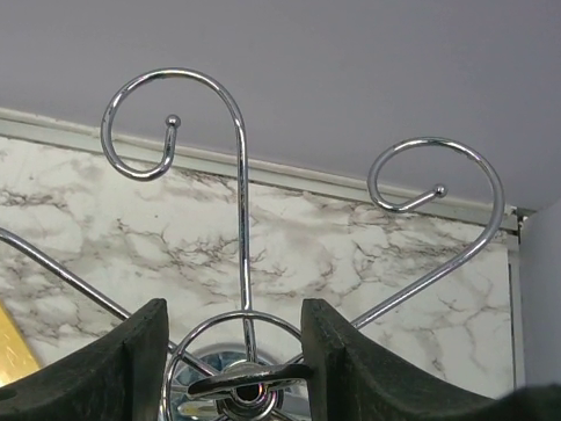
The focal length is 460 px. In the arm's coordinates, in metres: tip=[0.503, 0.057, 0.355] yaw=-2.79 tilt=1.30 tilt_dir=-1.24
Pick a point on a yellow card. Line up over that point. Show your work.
Yellow card: pixel (11, 361)
Spot straight below the gripper: (224, 405)
Offset right in the image ≈ -0.208 m
Offset up in the image ≈ 0.040 m
Image right, in the arm's axes = (cos(yaw), sin(yaw)) = (cos(-2.79), sin(-2.79)) = (-0.939, -0.344)
Image up, in the arm's axes = (-sin(yaw), cos(yaw)) = (0.344, -0.939)
Move = offset right · image right + offset up · image up = -0.208 · (-0.939, -0.344) + 0.040 · (0.344, -0.939) = (0.209, 0.034) m
New position = tip + move = (0.503, 0.057) + (0.209, 0.034) = (0.712, 0.091) m
Length of the move = √(0.209² + 0.034²) = 0.212 m
Already lined up (within 0.02 m)? 0.212 ≥ 0.02, so no
